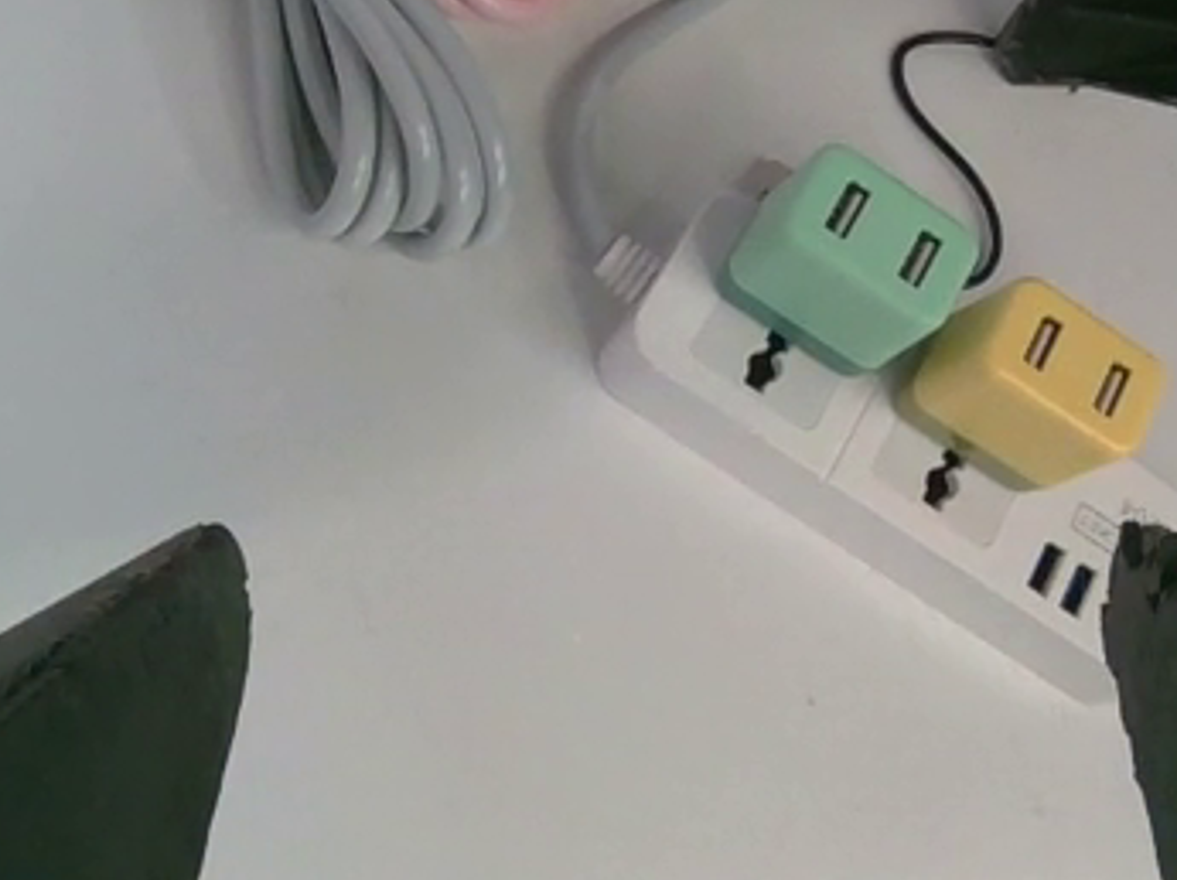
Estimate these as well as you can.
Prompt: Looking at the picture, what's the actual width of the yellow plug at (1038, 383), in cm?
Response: approximately 4.5 centimeters

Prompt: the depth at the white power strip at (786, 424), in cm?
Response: approximately 32.9 centimeters

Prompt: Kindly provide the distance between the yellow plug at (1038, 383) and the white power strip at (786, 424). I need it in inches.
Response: approximately 2.3 inches

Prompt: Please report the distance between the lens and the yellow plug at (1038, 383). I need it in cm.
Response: approximately 29.8 centimeters

